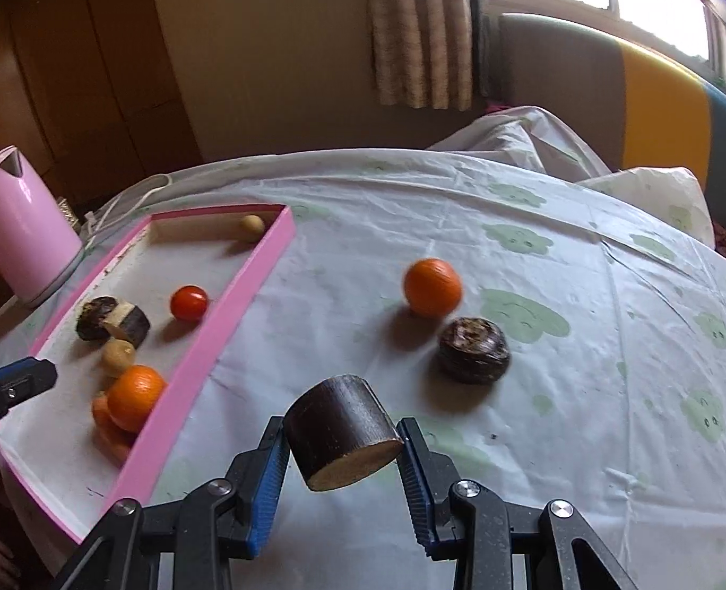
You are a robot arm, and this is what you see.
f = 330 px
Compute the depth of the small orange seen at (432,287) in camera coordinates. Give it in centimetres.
I'd estimate 19.0 centimetres.
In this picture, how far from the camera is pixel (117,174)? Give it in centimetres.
Somewhere near 105.0 centimetres.
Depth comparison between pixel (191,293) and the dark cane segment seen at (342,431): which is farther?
Farther: pixel (191,293)
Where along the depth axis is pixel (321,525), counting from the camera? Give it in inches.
Approximately 4.6 inches.
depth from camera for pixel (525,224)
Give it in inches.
The camera is 11.3 inches from pixel (525,224).
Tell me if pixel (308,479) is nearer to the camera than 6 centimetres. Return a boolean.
false
